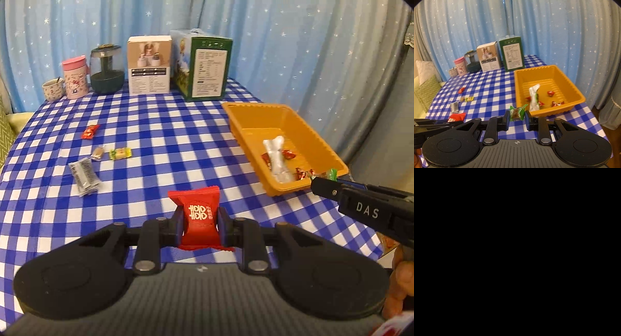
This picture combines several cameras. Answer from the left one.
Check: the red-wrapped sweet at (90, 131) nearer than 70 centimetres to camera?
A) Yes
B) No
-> A
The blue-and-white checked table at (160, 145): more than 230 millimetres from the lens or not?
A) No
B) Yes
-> B
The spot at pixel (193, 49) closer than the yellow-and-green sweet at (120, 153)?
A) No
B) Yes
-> A
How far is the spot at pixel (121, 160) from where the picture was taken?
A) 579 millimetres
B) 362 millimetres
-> B
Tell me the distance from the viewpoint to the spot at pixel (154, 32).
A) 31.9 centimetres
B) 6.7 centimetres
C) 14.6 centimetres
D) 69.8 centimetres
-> D
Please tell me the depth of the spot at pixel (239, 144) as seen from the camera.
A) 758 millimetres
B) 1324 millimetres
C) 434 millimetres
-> C
